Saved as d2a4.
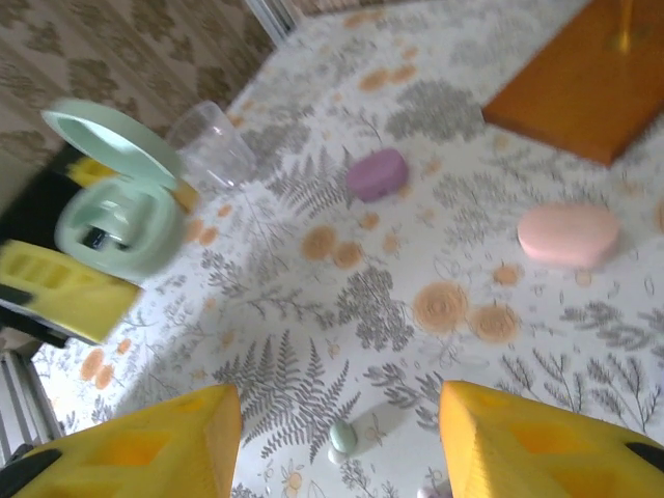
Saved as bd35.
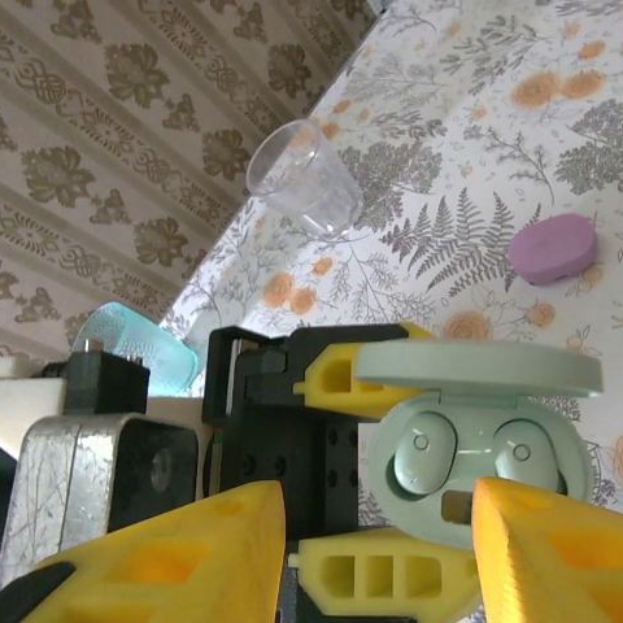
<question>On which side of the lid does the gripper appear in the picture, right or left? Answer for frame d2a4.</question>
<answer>Right</answer>
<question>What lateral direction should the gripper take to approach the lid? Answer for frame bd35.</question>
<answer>Right</answer>
